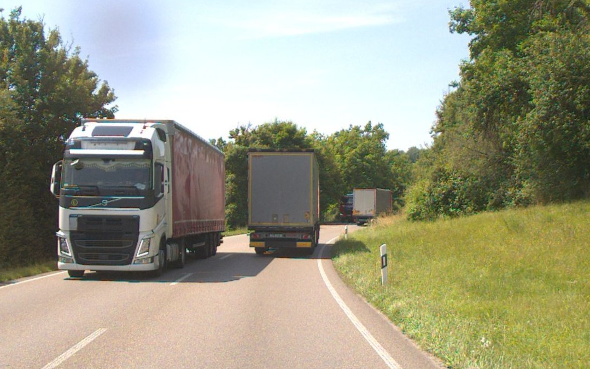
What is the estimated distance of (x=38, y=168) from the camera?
31956 millimetres

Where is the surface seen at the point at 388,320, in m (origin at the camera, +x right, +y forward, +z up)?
(1.44, 13.65, -2.00)

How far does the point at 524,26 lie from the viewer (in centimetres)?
4435

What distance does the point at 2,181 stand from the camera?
91.9ft

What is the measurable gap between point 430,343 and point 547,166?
3751 centimetres

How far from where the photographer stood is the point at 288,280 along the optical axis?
2186 cm

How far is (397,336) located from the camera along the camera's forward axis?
11.8m

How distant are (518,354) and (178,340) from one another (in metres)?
4.14

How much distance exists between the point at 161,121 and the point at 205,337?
48.0 feet

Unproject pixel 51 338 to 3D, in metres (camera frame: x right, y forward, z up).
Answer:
(-3.11, 11.13, -1.86)

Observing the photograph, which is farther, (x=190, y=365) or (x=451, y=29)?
(x=451, y=29)

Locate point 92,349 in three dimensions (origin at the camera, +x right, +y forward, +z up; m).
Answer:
(-2.40, 10.31, -1.85)

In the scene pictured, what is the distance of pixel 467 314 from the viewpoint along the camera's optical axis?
13140 mm

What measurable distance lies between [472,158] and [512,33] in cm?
1043

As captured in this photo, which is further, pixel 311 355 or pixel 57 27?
pixel 57 27

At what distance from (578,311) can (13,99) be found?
79.6 feet

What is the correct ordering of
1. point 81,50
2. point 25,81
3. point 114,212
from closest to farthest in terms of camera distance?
1. point 114,212
2. point 25,81
3. point 81,50

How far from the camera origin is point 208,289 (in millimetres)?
19018

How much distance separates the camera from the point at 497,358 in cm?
887

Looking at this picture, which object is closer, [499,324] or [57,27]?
[499,324]

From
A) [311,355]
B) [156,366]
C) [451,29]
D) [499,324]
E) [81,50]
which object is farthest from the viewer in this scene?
[451,29]

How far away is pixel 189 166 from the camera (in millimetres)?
27200

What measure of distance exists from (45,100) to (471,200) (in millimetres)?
29203
